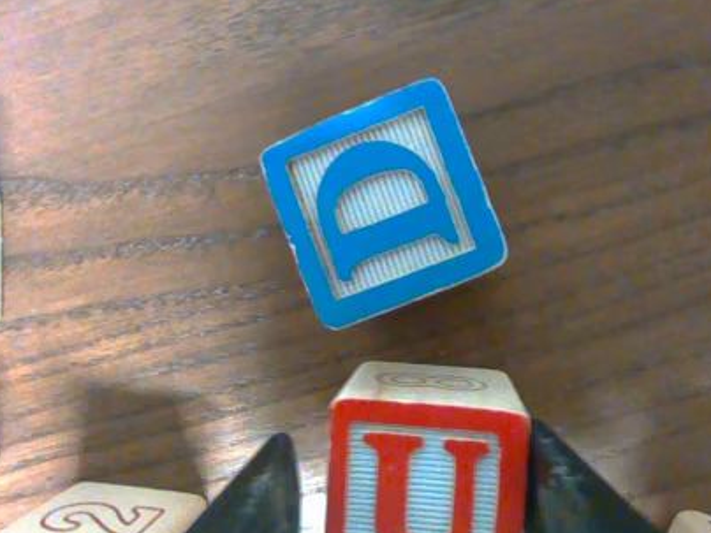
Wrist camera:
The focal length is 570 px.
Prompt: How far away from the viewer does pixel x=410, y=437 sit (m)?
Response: 0.082 m

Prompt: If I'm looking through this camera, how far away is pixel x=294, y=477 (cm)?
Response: 9.4 cm

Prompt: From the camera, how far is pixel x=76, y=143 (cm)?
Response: 12.6 cm

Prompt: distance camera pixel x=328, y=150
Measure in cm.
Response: 8.7 cm

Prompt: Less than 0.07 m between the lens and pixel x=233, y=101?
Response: no

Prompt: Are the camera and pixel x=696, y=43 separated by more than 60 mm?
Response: yes

